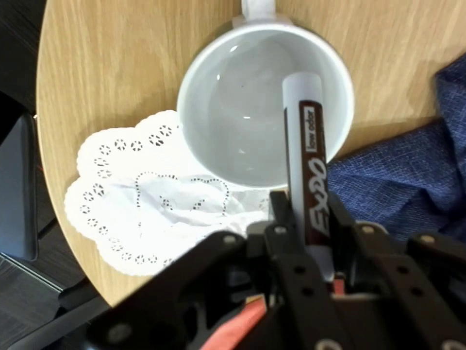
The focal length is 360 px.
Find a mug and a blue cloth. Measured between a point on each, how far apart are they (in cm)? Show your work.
Mug: pixel (228, 103), depth: about 32.2 cm
Blue cloth: pixel (449, 180), depth: about 34.5 cm
Offset across the image: about 22.4 cm
Depth offset = 34.5 - 32.2 = 2.3 cm
Straight-line distance = sqrt(offset across the image^2 + depth offset^2) = sqrt(22.4^2 + 2.3^2) = 22.5 cm
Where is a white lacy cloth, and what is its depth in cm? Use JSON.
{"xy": [147, 202], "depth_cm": 40.1}
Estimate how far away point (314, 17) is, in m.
0.290
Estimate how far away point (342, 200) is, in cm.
38.6
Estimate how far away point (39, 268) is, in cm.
158.4
